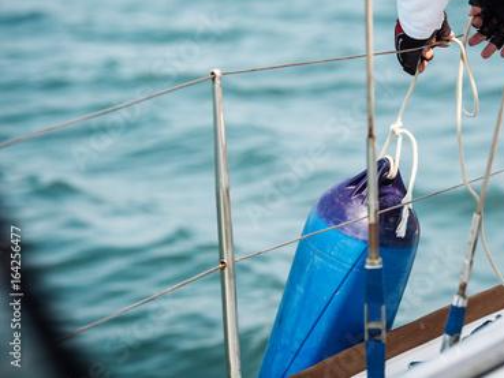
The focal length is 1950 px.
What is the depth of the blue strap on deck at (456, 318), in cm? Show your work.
Edges: (458, 306), (451, 336)
True size ≈ 5.3 cm
Size in the image = √((458 − 451)² + (336 − 306)²) = 31 px
Depth = focal length × true size ÷ size in the image = 1950 × 5.3 ÷ 31 = 333.4 cm
